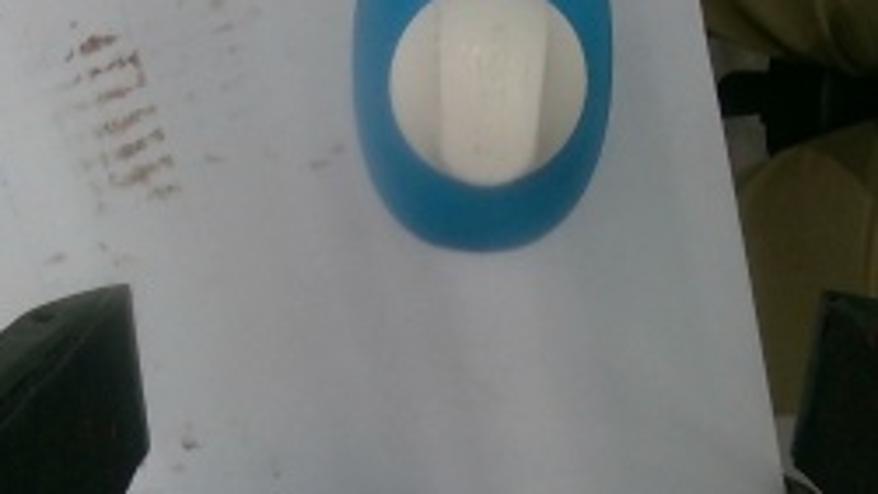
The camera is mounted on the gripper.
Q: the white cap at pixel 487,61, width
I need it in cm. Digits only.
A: 3.3
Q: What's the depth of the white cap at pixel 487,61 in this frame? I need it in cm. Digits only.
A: 12.2
